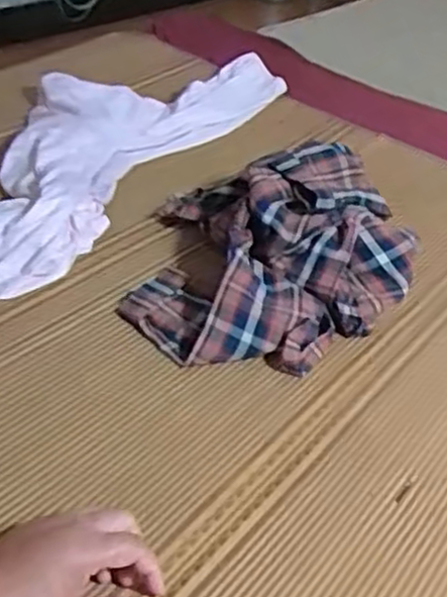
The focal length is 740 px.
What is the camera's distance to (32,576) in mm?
493

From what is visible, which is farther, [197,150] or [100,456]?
[197,150]

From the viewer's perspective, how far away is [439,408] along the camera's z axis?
73.8 centimetres

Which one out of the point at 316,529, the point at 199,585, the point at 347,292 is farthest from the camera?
the point at 347,292

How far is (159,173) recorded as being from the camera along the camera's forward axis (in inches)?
42.71

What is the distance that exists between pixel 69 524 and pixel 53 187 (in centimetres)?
49.1

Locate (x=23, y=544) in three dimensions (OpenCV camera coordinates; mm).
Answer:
(-136, 168, 511)

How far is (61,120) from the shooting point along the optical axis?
1.09 meters

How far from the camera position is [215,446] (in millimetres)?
719

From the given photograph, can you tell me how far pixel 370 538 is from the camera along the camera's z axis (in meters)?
0.61

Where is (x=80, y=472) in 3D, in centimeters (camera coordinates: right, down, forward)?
(-13.9, 17.0, 73.0)

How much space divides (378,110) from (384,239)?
75.7cm

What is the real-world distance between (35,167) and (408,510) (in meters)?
0.66

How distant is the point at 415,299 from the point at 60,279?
41.5 cm

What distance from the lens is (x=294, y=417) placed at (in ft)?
2.33

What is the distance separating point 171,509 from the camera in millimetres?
697

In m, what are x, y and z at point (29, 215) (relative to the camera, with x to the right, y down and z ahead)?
(-0.220, -0.094, 0.868)

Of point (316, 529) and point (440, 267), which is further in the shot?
point (440, 267)

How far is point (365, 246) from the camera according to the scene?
2.683ft

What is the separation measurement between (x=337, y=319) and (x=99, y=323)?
26.0 centimetres

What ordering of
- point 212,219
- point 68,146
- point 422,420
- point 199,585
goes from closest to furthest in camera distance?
point 199,585 → point 422,420 → point 212,219 → point 68,146

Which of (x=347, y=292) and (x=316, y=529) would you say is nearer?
(x=316, y=529)

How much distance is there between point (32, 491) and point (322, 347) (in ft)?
1.07
